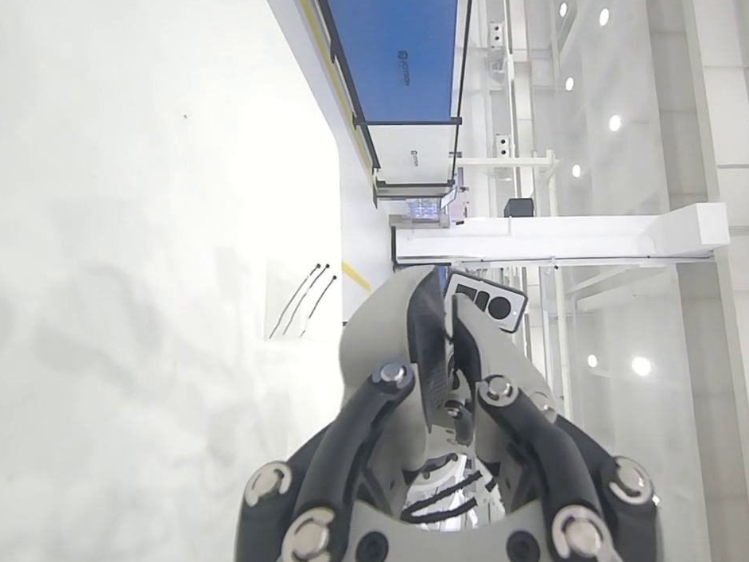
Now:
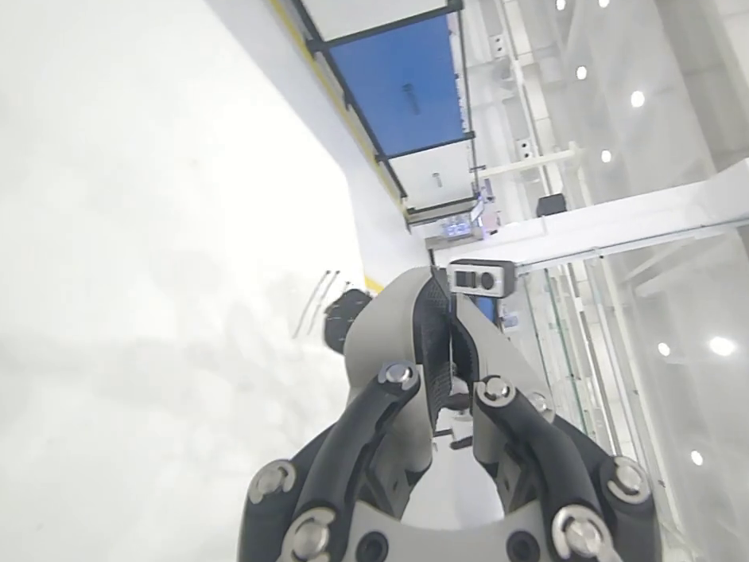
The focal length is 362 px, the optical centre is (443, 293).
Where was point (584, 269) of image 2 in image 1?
[537, 275]
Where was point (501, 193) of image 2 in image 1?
[472, 184]
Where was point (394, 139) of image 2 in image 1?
[377, 105]
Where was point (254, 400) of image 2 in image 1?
[229, 402]
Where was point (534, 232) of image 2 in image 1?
[499, 231]
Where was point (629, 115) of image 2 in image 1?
[604, 136]
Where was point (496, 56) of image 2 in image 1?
[492, 45]
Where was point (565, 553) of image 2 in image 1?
on the gripper
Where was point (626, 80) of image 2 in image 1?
[608, 102]
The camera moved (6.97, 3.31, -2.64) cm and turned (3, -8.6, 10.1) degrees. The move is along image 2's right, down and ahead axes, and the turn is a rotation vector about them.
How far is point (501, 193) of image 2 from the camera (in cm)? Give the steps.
In image 1: (472, 184)
Lens distortion: small
With the camera's turn undone = (472, 184) rotated by (-3, 8.6, -10.1) degrees = (508, 194)
Parallax in x = 508 - 501 = 7 px, too small to triangulate
Estimated depth: about 477.7 cm
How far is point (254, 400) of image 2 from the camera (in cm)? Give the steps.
In image 1: (229, 402)
Lens distortion: small
With the camera's turn undone = (229, 402) rotated by (-3, 8.6, -10.1) degrees = (316, 444)
Parallax in x = 316 - 254 = 62 px
Pixels from centre = 316 - 443 = -127 px
Depth = (focal length * move right - pixels from centre * move ahead) / parallax = (362 * 6.97 - (-127) * (-2.64)) / 62 = (2523.14 - 335.28) / 62 = 2187.86 / 62 = 35.3 cm
